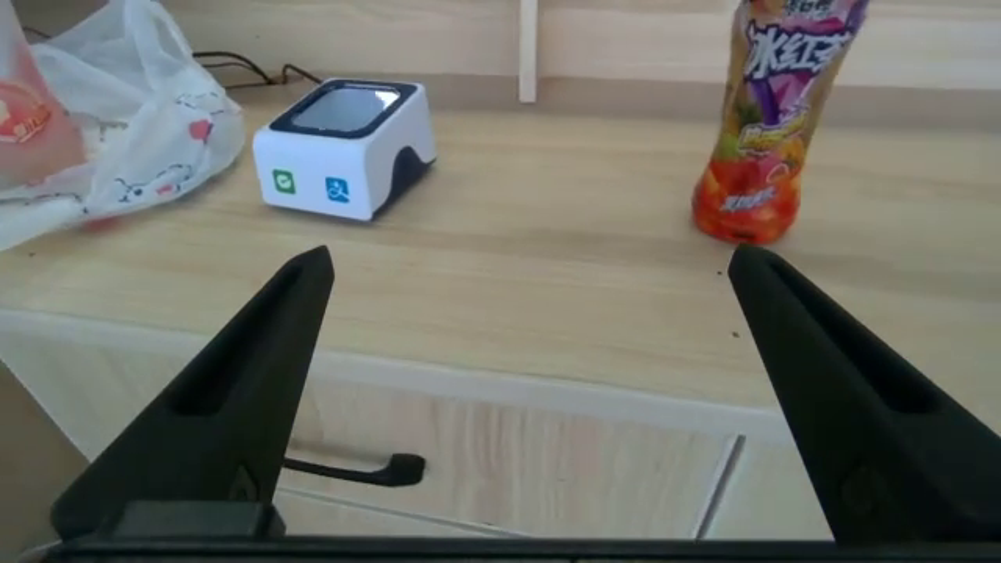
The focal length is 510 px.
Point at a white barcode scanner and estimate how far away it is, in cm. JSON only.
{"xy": [346, 147], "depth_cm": 33.5}
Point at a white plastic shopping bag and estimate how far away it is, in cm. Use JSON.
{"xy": [94, 127], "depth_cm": 51.9}
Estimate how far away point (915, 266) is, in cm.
29.9
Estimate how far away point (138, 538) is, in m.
0.06
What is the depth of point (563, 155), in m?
0.44
